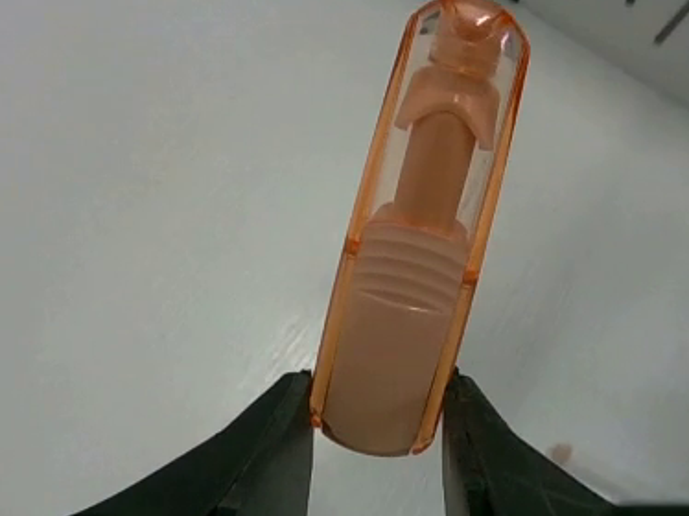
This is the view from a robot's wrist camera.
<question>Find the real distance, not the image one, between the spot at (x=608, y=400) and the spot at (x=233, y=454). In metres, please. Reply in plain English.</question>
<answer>The 3D distance between the spot at (x=608, y=400) and the spot at (x=233, y=454) comes to 0.371 metres.</answer>
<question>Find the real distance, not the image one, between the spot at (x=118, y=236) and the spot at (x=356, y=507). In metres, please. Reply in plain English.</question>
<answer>The 3D distance between the spot at (x=118, y=236) and the spot at (x=356, y=507) comes to 0.200 metres.</answer>
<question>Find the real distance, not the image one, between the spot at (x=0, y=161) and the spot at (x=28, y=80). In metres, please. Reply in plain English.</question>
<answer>The 3D distance between the spot at (x=0, y=161) and the spot at (x=28, y=80) comes to 0.053 metres.</answer>
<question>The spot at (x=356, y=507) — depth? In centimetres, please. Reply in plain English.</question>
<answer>Measured from the camera, the spot at (x=356, y=507) is 38.3 centimetres away.</answer>
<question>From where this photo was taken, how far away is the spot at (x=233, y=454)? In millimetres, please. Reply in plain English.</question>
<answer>The spot at (x=233, y=454) is at a depth of 99 millimetres.</answer>
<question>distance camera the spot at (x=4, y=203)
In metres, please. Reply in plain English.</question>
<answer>From the viewpoint of this photo, the spot at (x=4, y=203) is 0.415 metres away.</answer>
